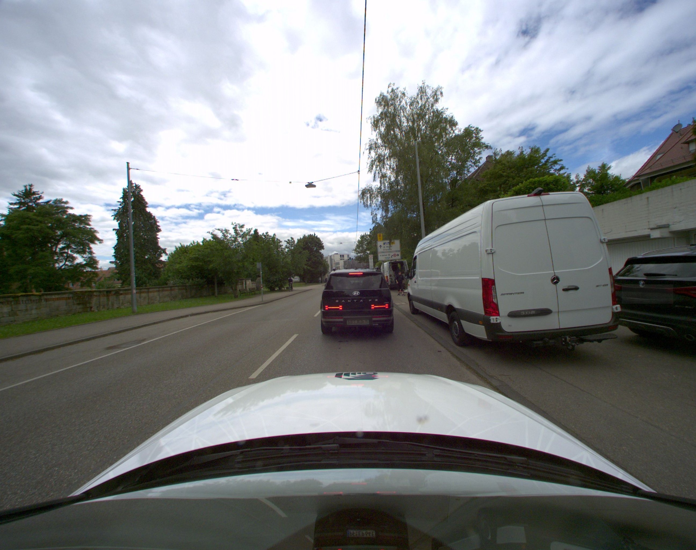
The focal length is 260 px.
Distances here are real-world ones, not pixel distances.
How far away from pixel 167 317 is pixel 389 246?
1663 cm

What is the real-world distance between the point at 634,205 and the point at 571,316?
26.6ft

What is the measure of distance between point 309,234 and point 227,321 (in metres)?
51.4

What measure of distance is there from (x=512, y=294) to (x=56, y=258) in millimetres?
62138

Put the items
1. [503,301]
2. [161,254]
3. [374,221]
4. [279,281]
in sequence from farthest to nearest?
[161,254], [279,281], [374,221], [503,301]

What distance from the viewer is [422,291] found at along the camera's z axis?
25.2ft

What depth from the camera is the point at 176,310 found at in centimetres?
1525

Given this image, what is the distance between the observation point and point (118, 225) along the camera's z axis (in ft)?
144

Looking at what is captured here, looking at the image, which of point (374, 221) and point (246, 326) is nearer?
point (246, 326)

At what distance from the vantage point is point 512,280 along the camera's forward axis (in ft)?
12.9

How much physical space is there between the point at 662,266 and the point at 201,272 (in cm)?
3229

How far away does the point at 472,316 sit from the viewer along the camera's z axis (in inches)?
173

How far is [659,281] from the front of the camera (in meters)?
3.97

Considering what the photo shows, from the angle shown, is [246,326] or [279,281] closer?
[246,326]

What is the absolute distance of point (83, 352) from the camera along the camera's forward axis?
22.6 feet

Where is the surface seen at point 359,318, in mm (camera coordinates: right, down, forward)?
(151, 1054, 6124)

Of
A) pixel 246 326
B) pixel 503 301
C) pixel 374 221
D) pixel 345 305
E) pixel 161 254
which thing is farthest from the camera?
pixel 161 254

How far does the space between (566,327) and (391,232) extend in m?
19.1

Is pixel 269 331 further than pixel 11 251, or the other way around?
pixel 11 251

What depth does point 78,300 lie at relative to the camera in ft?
47.3

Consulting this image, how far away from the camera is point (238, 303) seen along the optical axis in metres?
18.5

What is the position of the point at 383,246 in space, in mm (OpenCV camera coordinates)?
(2674, -2392, 23044)

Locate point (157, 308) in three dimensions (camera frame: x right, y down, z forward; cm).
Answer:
(-1227, 220, 1636)
